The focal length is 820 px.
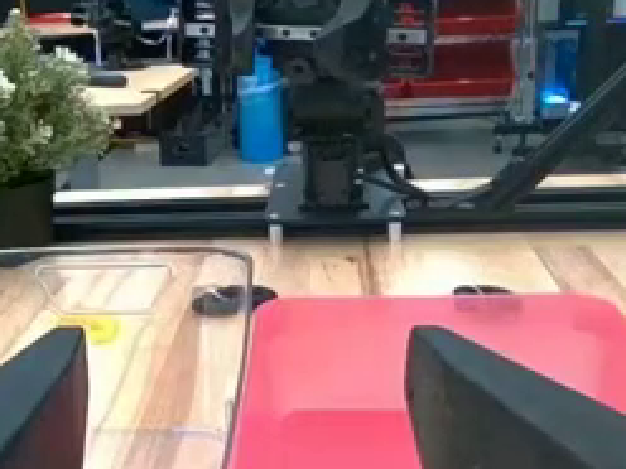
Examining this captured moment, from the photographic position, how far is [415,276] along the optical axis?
691 millimetres

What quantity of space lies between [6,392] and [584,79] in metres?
4.05

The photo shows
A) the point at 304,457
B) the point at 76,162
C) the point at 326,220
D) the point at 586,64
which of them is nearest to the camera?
the point at 304,457

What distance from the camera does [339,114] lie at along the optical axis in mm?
747

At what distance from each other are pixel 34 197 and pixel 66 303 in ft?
0.40

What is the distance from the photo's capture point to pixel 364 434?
46.8 cm

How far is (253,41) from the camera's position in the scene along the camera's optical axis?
0.59m

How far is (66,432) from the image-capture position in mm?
87

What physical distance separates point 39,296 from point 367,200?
12.88 inches

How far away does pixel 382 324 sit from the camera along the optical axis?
474 millimetres

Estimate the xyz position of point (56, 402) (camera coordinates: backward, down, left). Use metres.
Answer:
(-0.083, 0.018, 0.027)

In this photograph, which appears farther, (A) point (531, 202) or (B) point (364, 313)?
(A) point (531, 202)

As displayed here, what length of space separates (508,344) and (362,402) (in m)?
0.09

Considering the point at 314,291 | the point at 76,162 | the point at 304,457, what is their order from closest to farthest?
the point at 304,457, the point at 314,291, the point at 76,162

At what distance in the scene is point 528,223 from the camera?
79.6cm

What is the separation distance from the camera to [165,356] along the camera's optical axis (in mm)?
559

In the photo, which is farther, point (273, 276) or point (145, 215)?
point (145, 215)

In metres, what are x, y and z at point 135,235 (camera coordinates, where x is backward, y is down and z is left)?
(-0.810, 0.001, 0.181)

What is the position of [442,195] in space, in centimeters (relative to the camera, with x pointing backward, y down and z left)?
(-82.2, -3.8, -12.1)

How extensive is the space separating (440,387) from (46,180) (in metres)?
0.67

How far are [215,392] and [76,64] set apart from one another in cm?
35.9

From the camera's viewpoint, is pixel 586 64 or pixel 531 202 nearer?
pixel 531 202

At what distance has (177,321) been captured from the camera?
612mm
